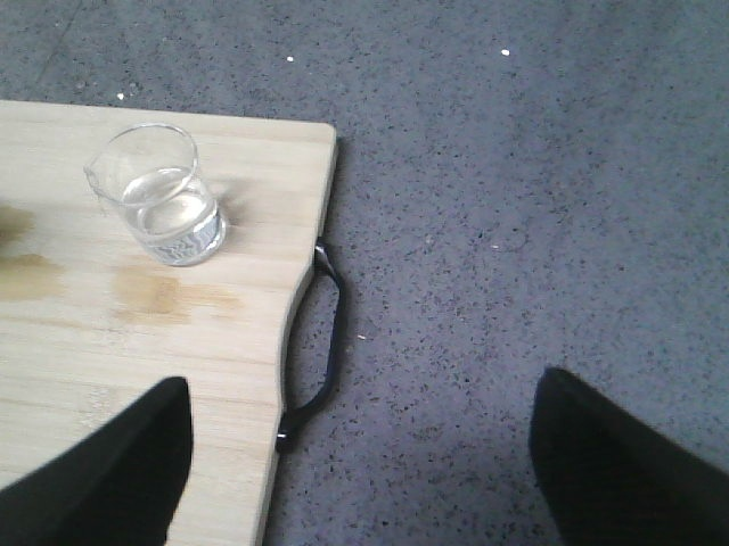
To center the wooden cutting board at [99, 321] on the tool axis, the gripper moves 13.4 centimeters left and 5.7 centimeters down.
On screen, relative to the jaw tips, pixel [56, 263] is higher.
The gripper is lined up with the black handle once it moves 3.3 centimeters left and 8.7 centimeters down.
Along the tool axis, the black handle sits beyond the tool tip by 11.8 centimeters.
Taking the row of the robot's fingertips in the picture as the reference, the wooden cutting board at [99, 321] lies above it.
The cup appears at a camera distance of 26.7 centimeters.
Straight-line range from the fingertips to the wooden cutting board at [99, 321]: 21.5 centimeters.
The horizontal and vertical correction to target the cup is 11.3 centimeters left and 1.2 centimeters up.
